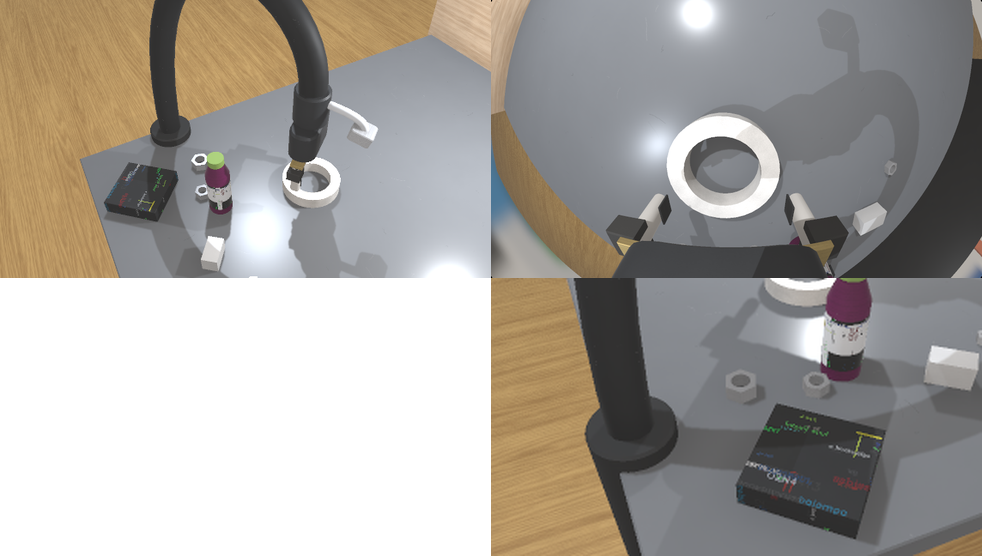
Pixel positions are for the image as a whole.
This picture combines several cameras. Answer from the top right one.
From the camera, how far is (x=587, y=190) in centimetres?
20.7

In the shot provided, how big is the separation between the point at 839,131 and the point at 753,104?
10.5 cm

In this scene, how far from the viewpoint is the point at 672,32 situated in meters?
0.149

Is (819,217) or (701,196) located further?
(819,217)

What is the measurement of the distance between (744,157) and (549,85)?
335 mm

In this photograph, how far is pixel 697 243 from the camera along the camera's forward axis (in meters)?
0.226

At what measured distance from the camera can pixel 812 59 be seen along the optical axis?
0.513ft

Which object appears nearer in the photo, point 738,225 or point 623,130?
point 623,130

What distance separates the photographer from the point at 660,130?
0.585 ft

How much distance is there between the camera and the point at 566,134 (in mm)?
180

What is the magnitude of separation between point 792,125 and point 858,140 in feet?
0.308

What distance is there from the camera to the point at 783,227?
0.215 m

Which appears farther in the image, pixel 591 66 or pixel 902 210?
pixel 902 210

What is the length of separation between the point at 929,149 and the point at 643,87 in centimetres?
47.0

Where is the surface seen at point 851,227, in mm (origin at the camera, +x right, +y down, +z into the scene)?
(192, 147, 221)

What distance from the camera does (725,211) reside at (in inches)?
7.01

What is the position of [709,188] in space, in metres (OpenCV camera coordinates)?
(-0.032, 0.059, 0.197)
